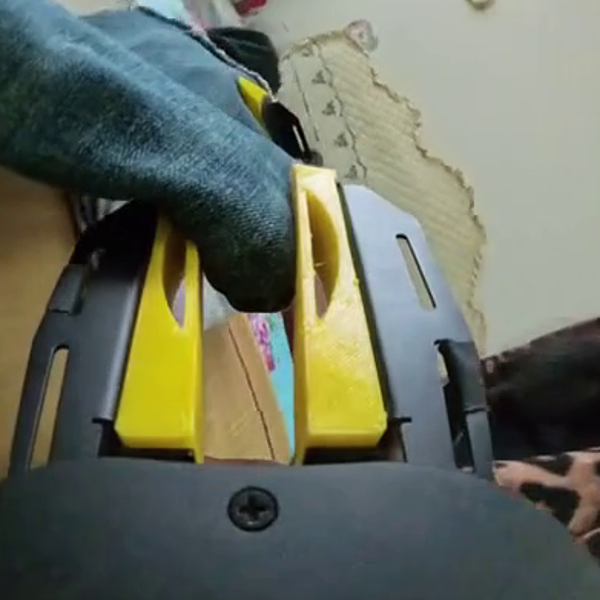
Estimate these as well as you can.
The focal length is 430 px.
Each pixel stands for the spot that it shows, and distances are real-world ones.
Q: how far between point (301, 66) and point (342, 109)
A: That's roughly 37.4 cm.
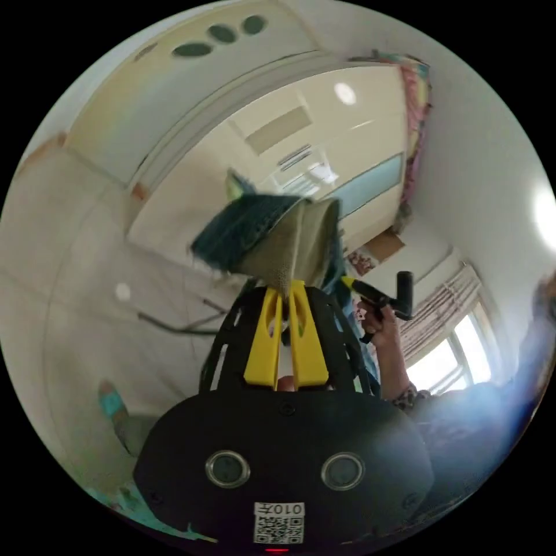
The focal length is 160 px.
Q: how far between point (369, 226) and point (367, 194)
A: That's roughly 69.4 cm.
